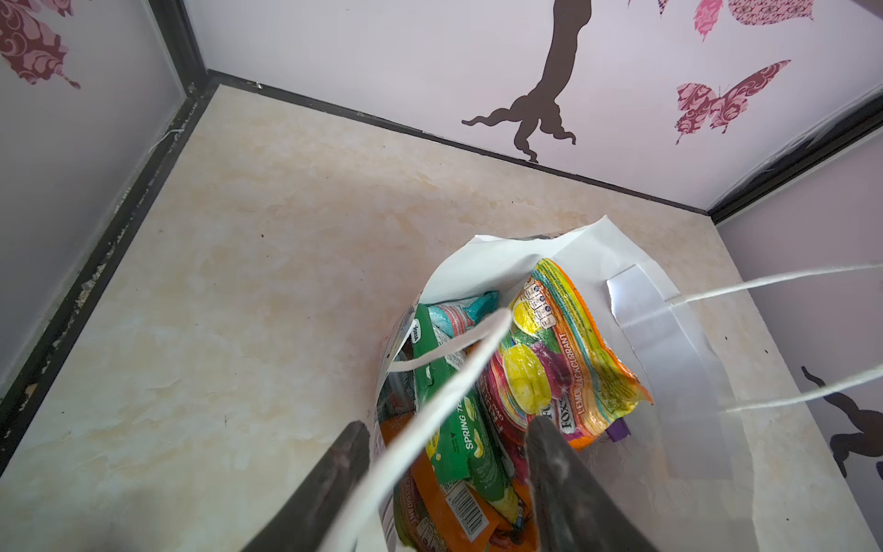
The green packet at pixel (461, 449) sits on which side of the fingers, left or right? Right
Ignoring left-right and up-down, how far ahead of the fingers along the approach axis is the green packet at pixel (461, 449)? 0.063 m
